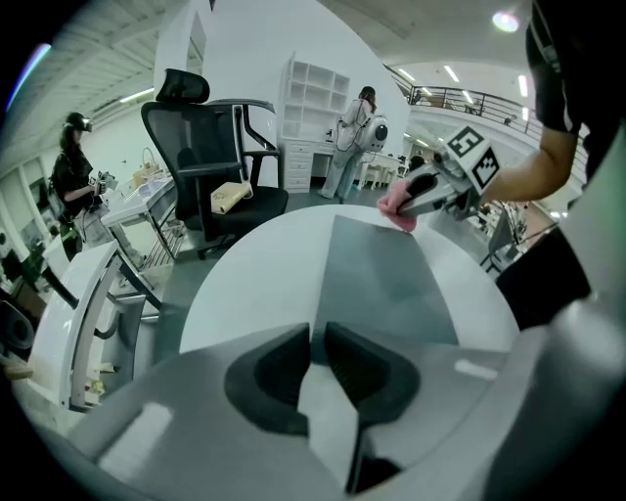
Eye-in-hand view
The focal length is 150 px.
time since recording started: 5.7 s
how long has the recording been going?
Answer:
5.7 seconds
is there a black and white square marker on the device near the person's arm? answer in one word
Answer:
yes
Determine the distance from the point seen at 219,167 to the point seen at 386,285. (Unit: centimetres)
Answer:
54.4
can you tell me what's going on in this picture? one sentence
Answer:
a fisheye view from a gripper shows a round white table with a grey mat on it, another handheld gripper holding something pink, a black mesh office chair, and people working in a bright white room.
Which is nearest the camera out of the point seen at 219,167 and the point seen at 386,285?
Answer:
point seen at 386,285
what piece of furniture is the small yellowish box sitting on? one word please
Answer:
chair
Please report the distance between the lens and the point at 211,249. (Unit: centimetres)
Answer:
93.7
